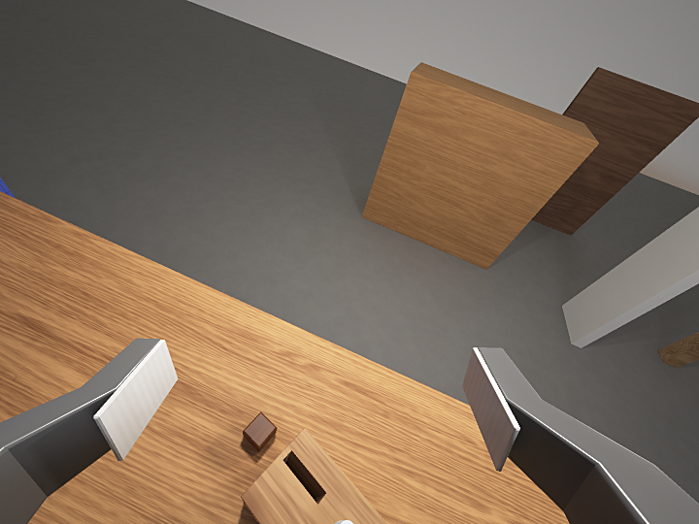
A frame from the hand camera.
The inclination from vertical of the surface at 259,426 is 90 deg.
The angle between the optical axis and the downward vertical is 44 deg.
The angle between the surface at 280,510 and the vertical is 90 deg.
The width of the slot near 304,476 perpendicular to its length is 10 millimetres.
